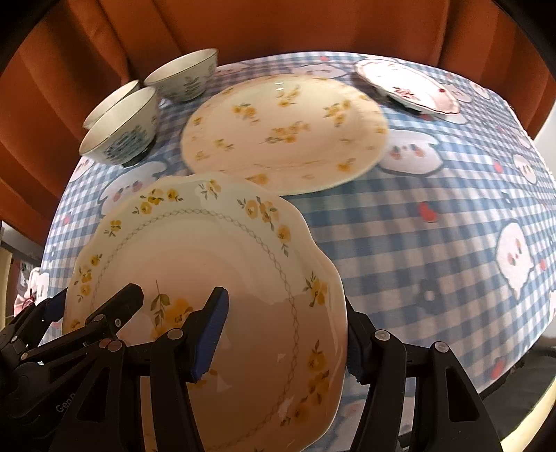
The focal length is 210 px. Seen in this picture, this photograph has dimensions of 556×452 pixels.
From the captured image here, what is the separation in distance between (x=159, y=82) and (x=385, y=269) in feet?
1.16

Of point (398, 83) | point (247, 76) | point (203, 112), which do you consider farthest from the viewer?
point (247, 76)

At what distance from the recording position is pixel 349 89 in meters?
0.20

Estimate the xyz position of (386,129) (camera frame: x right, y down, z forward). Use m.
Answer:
(0.103, -0.102, 0.162)

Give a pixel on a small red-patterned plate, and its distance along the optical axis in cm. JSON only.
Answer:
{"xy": [406, 86], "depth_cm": 24.6}

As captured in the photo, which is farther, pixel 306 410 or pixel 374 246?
pixel 374 246

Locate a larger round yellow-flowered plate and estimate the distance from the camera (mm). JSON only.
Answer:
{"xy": [285, 128], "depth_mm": 210}

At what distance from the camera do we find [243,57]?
0.34m

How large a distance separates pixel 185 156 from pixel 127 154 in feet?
0.33

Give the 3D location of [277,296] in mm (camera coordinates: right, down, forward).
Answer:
(1, 33, 120)

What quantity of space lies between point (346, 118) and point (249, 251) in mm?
175

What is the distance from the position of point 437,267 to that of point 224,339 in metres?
0.17

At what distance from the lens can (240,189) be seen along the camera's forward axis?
0.13 metres

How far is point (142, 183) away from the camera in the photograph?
0.21 m

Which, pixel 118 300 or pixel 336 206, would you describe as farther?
pixel 336 206

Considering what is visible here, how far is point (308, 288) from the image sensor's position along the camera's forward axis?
103 mm

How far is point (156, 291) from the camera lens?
14.1 centimetres

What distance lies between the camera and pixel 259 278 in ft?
0.42

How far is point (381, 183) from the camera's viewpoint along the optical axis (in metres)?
0.18
